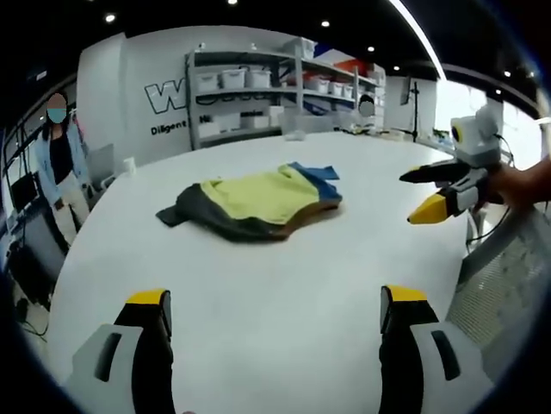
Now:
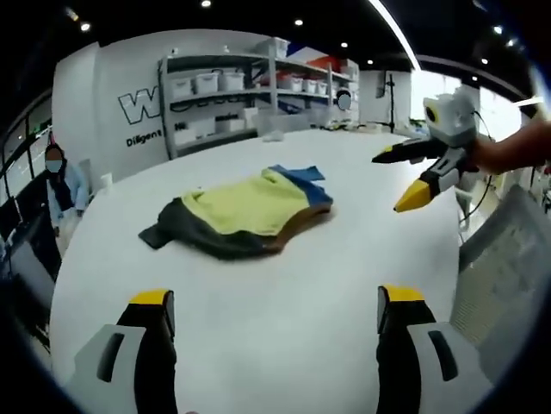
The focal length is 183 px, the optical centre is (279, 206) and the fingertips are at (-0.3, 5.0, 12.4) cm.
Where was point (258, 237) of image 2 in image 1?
[268, 224]
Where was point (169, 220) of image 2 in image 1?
[186, 202]
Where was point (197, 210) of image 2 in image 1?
[214, 196]
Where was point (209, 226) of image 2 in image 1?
[224, 211]
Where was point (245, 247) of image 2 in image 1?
[254, 232]
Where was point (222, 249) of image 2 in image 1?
[231, 231]
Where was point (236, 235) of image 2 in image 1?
[248, 221]
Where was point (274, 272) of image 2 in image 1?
[278, 257]
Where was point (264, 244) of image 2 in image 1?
[271, 230]
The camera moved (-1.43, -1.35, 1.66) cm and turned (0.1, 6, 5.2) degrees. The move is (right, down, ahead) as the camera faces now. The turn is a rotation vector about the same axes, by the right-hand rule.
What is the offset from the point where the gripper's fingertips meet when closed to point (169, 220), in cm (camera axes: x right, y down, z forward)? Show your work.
Match in image 1: (186, 202)
Lens distortion: too large to triangulate
Depth ~ 28.5 cm
Right of the camera ~ -19.7 cm
Down from the camera ~ 2.5 cm
Offset = (right, down, depth) - fingertips = (-19.7, 2.5, 28.5) - (-0.3, 5.0, 12.4) = (-19.4, -2.5, 16.1) cm
If I closed now, would that point be between the fingertips? no
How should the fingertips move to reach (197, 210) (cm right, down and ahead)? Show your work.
Match in image 1: (214, 196)
Lens distortion: small
Without the rotation = (214, 196) rotated by (-0.1, -6, -5.2) degrees = (191, 203)
Parallax in y = 203 - 210 = -7 px, too small to triangulate
Depth ~ 31.2 cm
Right of the camera ~ -14.9 cm
Down from the camera ~ 0.8 cm
Offset = (right, down, depth) - fingertips = (-14.9, 0.8, 31.2) - (-0.3, 5.0, 12.4) = (-14.6, -4.2, 18.8) cm
If I closed now, would that point be between the fingertips? no
